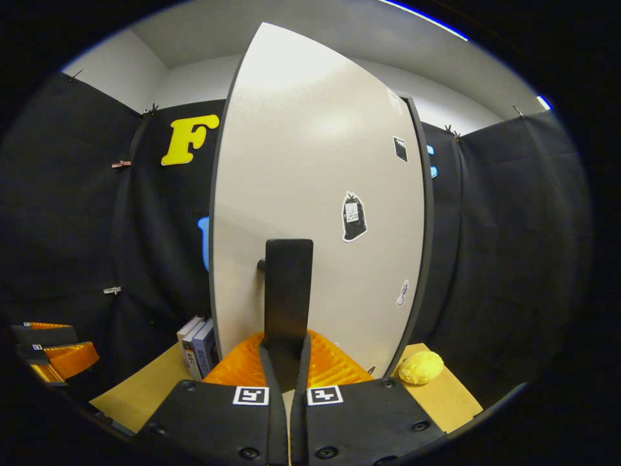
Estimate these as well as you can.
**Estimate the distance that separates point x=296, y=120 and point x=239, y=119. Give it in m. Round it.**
0.06 m

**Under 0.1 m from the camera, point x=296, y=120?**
no

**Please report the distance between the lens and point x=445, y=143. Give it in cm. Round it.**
94 cm

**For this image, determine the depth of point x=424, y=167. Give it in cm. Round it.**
32 cm

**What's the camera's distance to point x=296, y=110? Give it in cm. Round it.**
17 cm

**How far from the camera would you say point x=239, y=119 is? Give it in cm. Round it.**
14 cm

